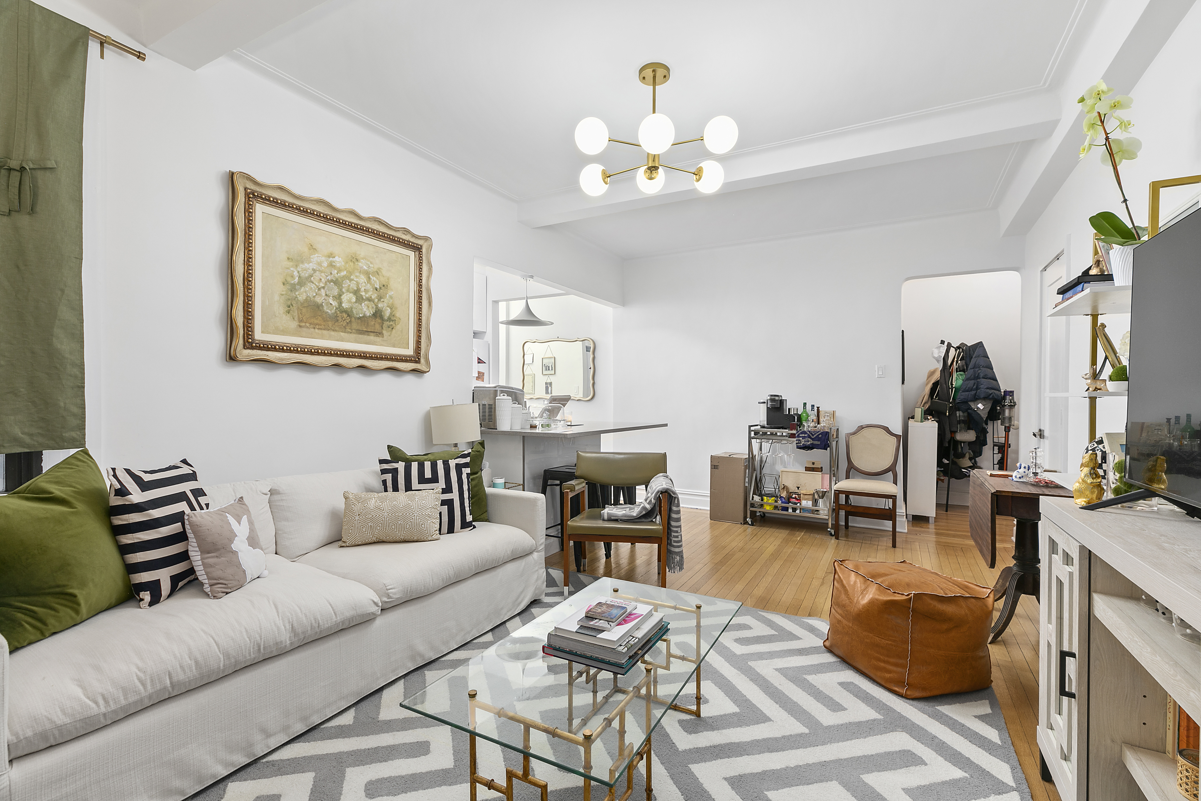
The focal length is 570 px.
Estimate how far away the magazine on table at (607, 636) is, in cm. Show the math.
Edge pixels: (554, 627), (651, 617)
Physical size ≈ 29.5 cm
Size in the image = √((651 − 554)² + (627 − 617)²) = 98 px
Depth = focal length × physical size ÷ size in the image = 570 × 29.5 ÷ 98 = 171.6 cm
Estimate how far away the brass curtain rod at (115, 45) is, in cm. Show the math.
Edge pixels: (89, 36), (146, 57)
Physical size ≈ 23.2 cm
Size in the image = √((146 − 89)² + (57 − 36)²) = 61 px
Depth = focal length × physical size ÷ size in the image = 570 × 23.2 ÷ 61 = 216.8 cm
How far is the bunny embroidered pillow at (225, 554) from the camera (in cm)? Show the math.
Edge pixels: (190, 511), (219, 598)
Physical size ≈ 31.3 cm
Size in the image = √((219 − 190)² + (598 − 511)²) = 92 px
Depth = focal length × physical size ÷ size in the image = 570 × 31.3 ÷ 92 = 193.9 cm
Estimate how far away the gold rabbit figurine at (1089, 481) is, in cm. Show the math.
Edge pixels: (1084, 453), (1093, 502)
Physical size ≈ 14.2 cm
Size in the image = √((1093 − 1084)² + (502 − 453)²) = 50 px
Depth = focal length × physical size ÷ size in the image = 570 × 14.2 ÷ 50 = 161.9 cm
